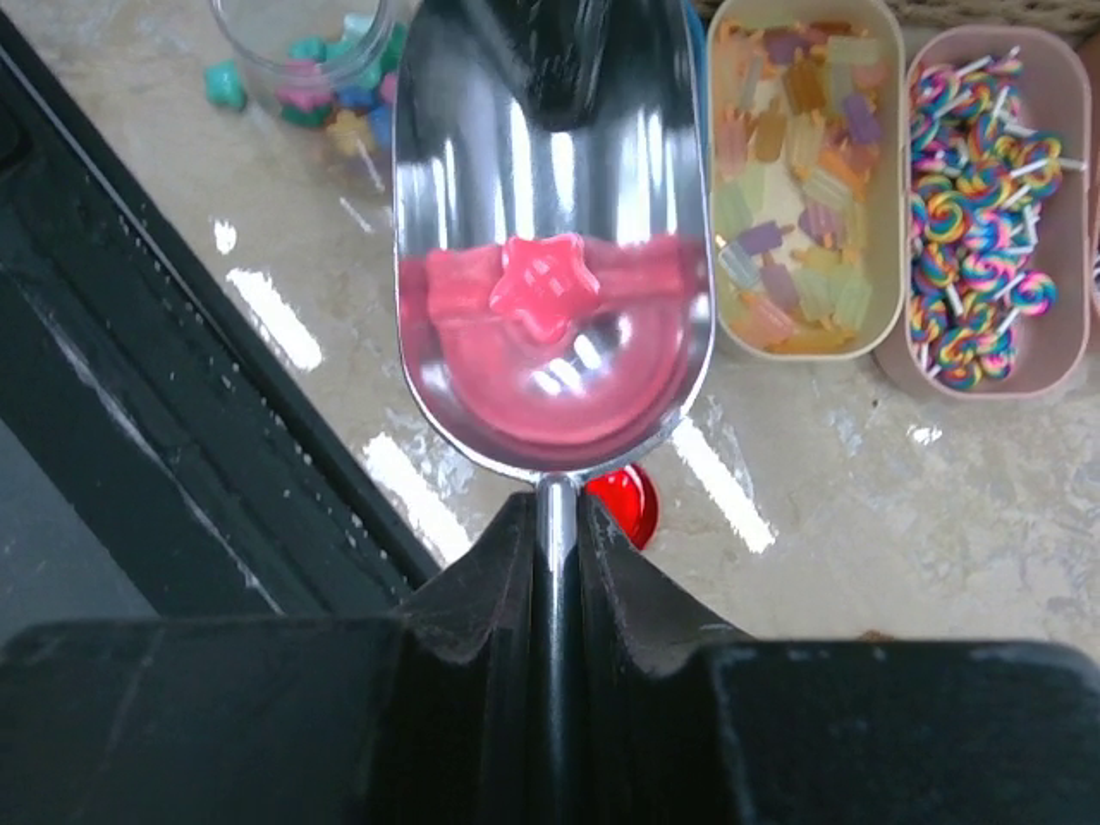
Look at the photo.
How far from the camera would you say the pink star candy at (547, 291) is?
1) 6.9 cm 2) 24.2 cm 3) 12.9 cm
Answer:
3
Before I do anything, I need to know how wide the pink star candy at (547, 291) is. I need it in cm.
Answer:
2.1 cm.
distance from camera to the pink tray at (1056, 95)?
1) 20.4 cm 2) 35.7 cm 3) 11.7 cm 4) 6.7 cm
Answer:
2
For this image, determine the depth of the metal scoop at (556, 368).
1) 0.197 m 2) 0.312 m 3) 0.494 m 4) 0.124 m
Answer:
4
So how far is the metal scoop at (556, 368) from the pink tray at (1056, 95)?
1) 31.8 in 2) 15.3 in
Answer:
2
